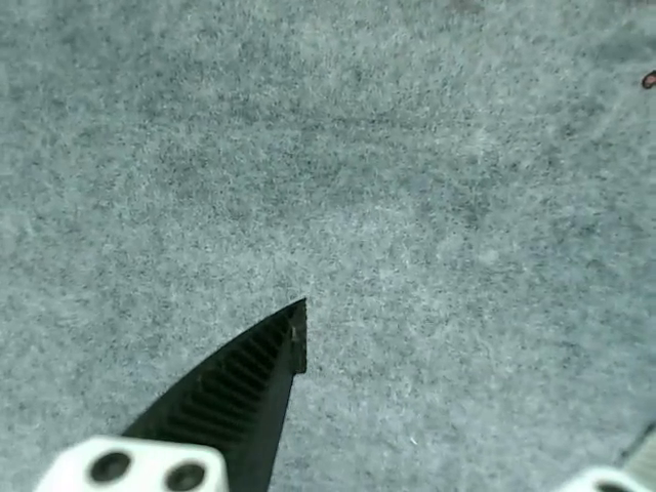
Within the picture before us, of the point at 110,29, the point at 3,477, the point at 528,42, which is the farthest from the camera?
the point at 3,477

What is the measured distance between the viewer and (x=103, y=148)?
174 millimetres

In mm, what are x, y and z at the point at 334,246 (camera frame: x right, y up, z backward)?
(3, 0, -167)

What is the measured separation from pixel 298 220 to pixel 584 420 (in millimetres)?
123

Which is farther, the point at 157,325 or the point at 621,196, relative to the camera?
the point at 157,325

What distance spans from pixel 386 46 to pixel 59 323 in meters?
0.17

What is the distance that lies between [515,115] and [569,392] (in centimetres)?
9.6

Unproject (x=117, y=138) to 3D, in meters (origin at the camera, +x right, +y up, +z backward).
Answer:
(-0.078, 0.040, -0.173)

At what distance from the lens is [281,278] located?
0.565 feet

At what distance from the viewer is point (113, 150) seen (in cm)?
17.4

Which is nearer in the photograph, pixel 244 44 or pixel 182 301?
pixel 244 44

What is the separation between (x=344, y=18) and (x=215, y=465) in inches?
5.39

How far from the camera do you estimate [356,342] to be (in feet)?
0.56

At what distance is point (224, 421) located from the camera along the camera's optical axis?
3.48 inches

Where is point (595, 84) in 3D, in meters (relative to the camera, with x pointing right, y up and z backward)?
(0.083, 0.050, -0.144)

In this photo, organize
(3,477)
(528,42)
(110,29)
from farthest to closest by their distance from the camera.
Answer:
(3,477), (110,29), (528,42)

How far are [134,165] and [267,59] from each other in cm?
6.3

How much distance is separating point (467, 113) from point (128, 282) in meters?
0.14

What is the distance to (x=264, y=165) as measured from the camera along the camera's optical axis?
0.543 feet

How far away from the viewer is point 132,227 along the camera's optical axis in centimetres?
17.8

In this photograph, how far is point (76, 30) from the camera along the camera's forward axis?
0.17 m

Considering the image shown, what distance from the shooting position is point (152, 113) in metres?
0.17
